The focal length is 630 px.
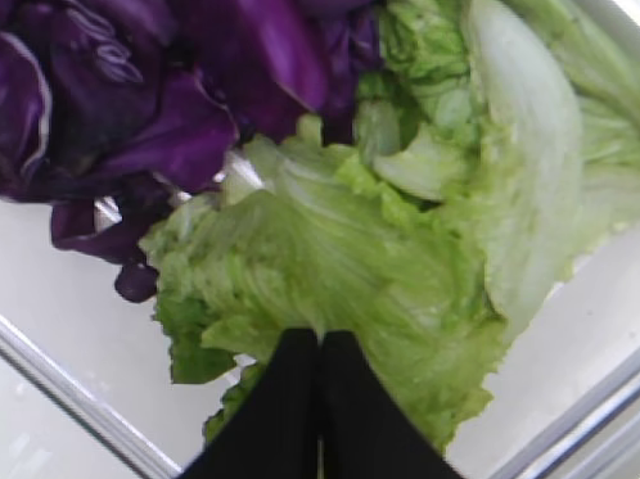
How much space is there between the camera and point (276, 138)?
14.5cm

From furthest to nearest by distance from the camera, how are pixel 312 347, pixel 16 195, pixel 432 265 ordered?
pixel 16 195 → pixel 432 265 → pixel 312 347

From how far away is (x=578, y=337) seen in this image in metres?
0.171

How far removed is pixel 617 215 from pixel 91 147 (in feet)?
0.400

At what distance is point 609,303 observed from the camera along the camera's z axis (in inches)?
6.62

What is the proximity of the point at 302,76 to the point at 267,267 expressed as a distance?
4.2cm

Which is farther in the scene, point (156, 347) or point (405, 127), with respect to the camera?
point (156, 347)

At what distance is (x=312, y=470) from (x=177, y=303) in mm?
67

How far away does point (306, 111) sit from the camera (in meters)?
0.137

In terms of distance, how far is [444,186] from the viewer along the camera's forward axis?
0.140 m

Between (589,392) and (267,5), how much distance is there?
13.1cm

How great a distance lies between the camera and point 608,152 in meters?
0.136

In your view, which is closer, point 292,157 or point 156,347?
point 292,157

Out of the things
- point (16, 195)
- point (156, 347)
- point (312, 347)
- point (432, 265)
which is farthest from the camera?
point (156, 347)

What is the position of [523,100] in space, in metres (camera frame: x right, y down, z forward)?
(0.043, -0.029, 0.130)

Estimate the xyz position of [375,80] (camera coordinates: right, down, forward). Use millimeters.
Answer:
(13, -38, 149)

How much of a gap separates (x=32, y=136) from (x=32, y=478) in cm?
10.8

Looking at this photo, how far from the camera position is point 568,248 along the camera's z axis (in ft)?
0.456

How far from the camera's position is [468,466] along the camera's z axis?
0.182 meters

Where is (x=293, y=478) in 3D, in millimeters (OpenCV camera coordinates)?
(-3, 27, 73)

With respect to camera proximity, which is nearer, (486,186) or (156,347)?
(486,186)

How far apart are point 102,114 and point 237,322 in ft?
0.189

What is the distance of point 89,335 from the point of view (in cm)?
18.2
